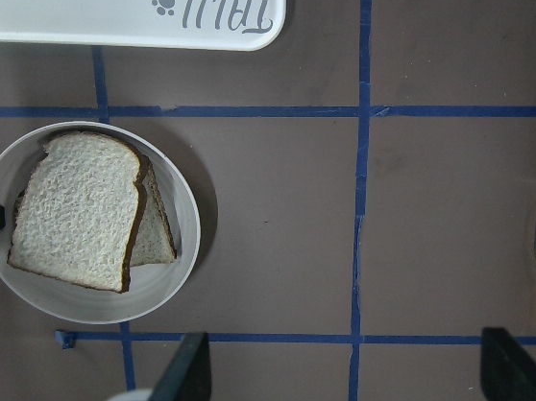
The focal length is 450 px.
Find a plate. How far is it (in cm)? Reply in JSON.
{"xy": [155, 282], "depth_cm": 45.1}
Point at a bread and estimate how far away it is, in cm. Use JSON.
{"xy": [82, 207], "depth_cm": 40.9}
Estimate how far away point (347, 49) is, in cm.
40.2
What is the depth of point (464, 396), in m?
0.48
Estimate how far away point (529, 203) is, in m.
0.43
